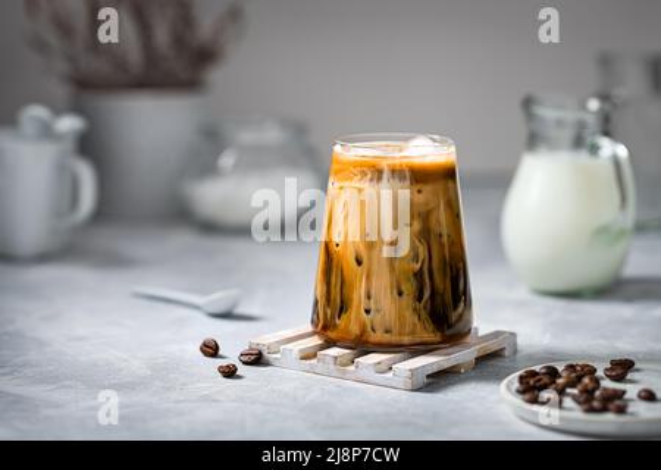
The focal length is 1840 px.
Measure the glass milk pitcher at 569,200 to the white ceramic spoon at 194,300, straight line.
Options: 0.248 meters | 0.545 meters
0.248 meters
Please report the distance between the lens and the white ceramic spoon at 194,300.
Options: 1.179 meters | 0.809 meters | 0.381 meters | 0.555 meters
1.179 meters
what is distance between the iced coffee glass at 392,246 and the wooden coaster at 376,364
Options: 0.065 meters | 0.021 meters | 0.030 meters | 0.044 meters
0.065 meters
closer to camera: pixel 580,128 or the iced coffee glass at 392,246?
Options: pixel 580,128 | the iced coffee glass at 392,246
the iced coffee glass at 392,246
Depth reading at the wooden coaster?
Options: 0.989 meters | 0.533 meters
0.989 meters
